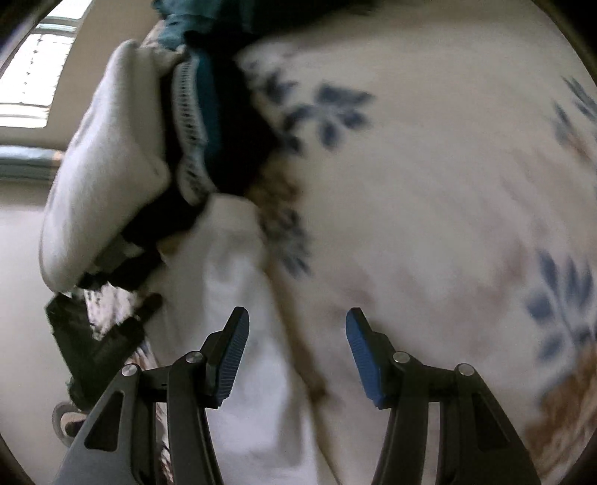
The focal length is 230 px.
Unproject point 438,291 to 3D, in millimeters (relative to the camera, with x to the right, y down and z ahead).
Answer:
(78, 22, 109)

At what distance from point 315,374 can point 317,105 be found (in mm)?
196

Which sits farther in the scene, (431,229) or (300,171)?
(300,171)

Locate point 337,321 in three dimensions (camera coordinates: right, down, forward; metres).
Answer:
(0.026, 0.044, 0.142)

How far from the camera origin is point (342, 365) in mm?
139

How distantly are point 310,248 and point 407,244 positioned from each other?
2.47 inches

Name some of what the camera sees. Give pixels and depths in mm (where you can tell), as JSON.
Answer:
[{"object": "white garment", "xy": [238, 298]}, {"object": "floral-patterned bedspread", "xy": [447, 168], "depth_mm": 105}]

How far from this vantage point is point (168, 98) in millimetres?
145

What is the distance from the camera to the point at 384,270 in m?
0.126

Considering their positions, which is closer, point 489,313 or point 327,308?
point 489,313

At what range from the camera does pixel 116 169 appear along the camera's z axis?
110 millimetres

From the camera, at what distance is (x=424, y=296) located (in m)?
0.113

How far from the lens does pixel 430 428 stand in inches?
3.82

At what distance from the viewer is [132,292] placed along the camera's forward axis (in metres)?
0.309

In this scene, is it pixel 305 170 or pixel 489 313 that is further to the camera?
pixel 305 170

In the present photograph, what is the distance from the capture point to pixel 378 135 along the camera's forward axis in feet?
0.413

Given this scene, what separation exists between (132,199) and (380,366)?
173 millimetres

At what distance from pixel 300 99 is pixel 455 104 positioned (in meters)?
0.115
